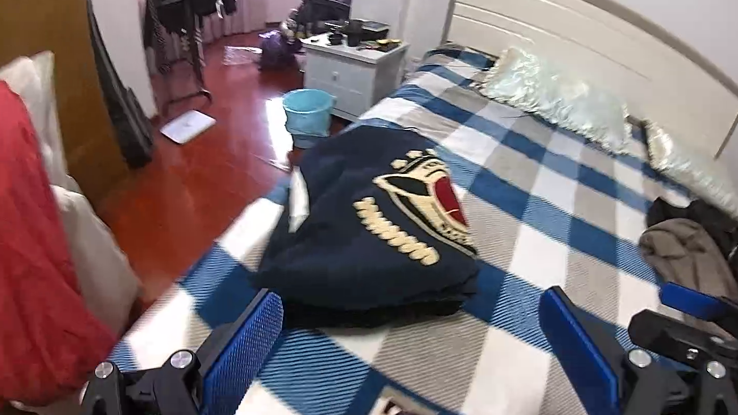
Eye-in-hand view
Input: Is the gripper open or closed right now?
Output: The gripper is open, with its jaws spread wide apart.
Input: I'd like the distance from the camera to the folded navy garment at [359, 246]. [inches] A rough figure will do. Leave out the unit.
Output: 16
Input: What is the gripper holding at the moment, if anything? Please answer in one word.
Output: Nothing
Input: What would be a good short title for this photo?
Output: Tidying clothes in a bedroom
